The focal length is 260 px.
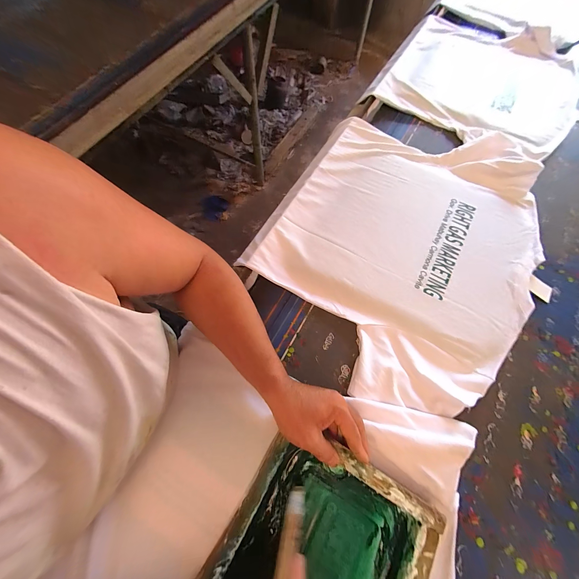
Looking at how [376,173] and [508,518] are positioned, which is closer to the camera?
[508,518]

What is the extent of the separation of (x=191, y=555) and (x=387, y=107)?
1.04 meters

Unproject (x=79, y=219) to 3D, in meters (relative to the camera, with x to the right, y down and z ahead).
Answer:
(-0.163, -0.054, 0.199)

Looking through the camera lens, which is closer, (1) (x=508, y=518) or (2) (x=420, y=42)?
(1) (x=508, y=518)

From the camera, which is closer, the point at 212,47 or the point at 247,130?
the point at 212,47

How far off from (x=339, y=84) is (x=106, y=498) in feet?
9.61

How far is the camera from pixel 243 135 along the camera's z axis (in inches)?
74.98

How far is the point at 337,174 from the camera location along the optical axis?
23.87 inches

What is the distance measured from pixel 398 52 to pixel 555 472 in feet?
3.70

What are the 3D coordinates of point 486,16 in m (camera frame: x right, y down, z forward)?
(0.675, -0.937, 0.880)

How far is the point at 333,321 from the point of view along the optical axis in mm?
489

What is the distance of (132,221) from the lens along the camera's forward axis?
10.15 inches

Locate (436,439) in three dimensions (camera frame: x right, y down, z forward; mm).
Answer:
(221, 226, 385)

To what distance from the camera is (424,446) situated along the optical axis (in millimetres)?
381

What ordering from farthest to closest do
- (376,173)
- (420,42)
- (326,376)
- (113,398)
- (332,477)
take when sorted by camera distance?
1. (420,42)
2. (376,173)
3. (326,376)
4. (332,477)
5. (113,398)

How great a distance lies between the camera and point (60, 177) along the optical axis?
0.19 metres

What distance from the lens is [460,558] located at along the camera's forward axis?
0.36m

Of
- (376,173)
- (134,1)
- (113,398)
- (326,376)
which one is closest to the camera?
(113,398)

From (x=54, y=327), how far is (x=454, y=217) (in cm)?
68.2

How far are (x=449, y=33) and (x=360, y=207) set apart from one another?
2.633 ft

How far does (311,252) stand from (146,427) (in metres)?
0.40

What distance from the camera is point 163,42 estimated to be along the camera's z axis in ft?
2.72

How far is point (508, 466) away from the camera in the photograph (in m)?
0.41
